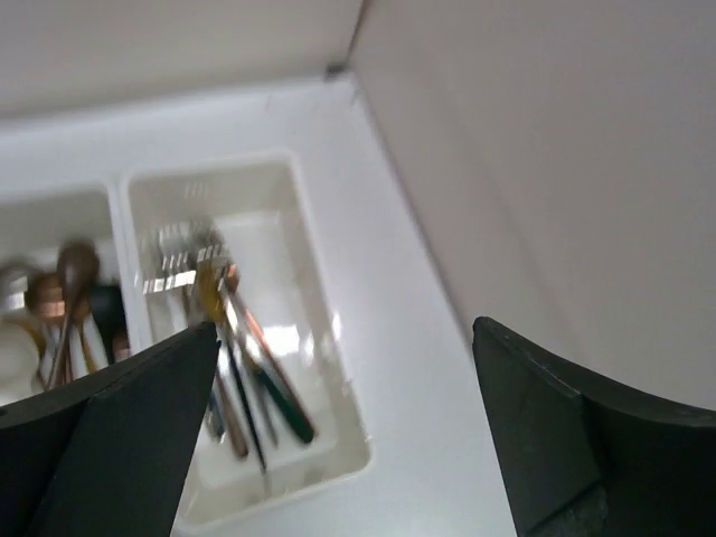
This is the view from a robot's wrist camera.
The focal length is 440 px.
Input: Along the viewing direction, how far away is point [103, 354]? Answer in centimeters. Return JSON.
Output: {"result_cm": 38}
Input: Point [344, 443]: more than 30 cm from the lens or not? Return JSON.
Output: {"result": true}
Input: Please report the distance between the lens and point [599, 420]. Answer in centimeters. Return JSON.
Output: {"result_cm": 7}
